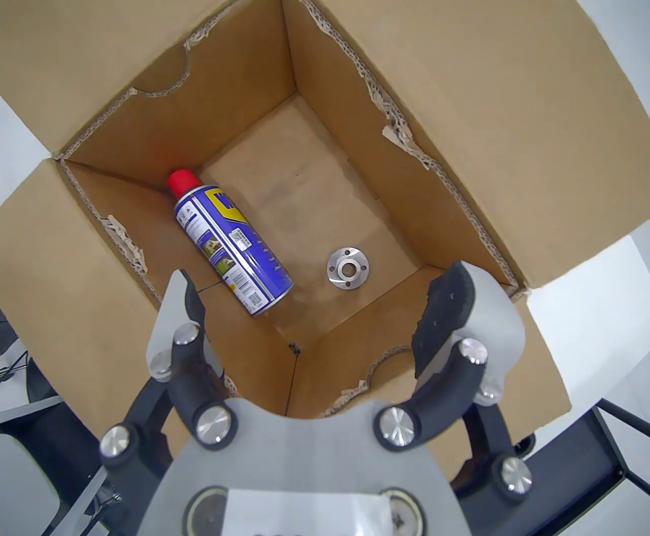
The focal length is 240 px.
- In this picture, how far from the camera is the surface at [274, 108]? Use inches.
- 12.3 inches
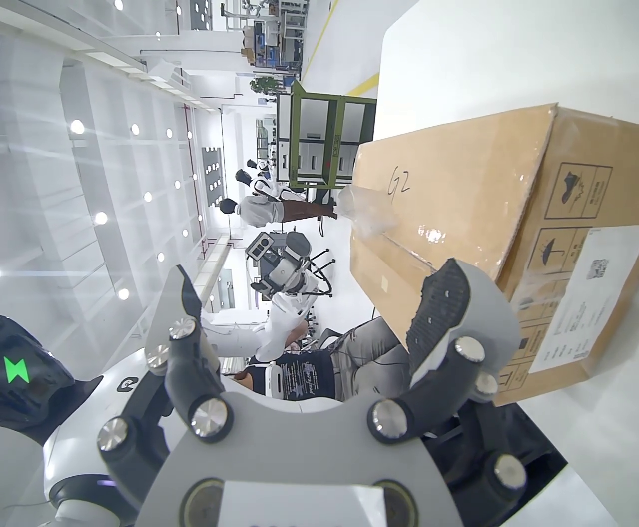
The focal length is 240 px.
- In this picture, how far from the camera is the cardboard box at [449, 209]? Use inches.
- 7.4 inches
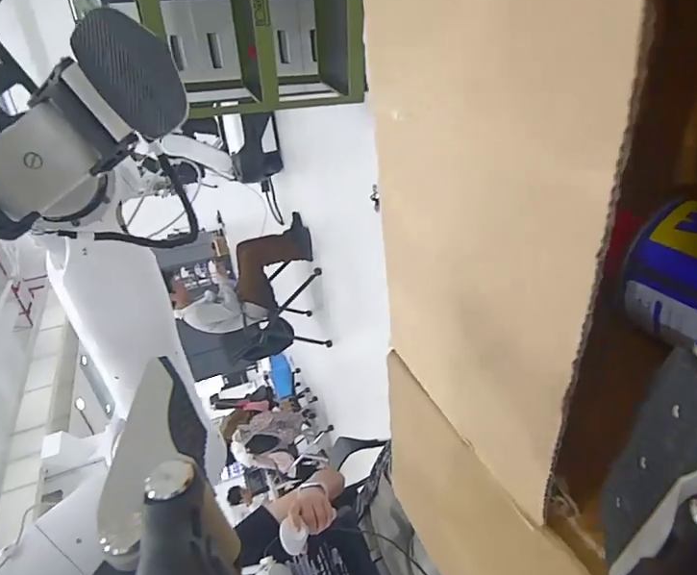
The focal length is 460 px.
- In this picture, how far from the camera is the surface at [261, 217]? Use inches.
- 154.1 inches
